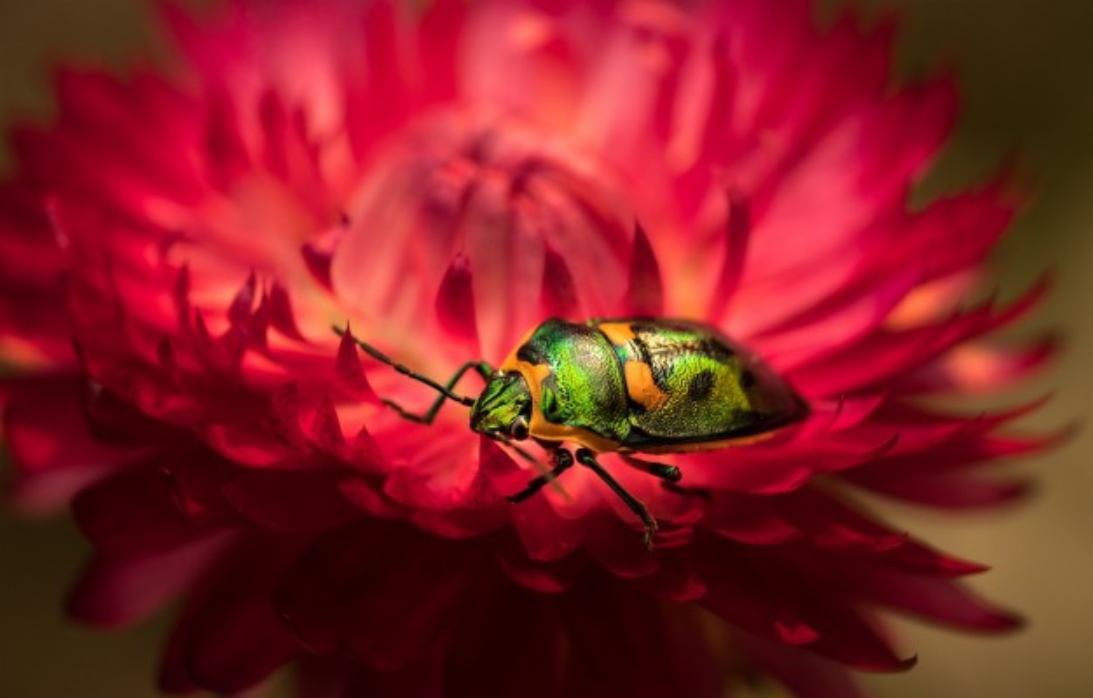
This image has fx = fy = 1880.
### Tell me the distance from the viewpoint to the metallic green shell at column 678, row 376. Answer in millimetres.
68 millimetres

### For this image, determine the depth of the flower center. Answer in millimetres.
75 millimetres

### is the camera less than 48 millimetres away from the point at column 863, row 259
nope

### Guess how far the point at column 140, row 576 is from the lens. Answer in millimetres.
74 millimetres

### Camera distance of the point at column 631, row 550 in millimetres?
67 millimetres

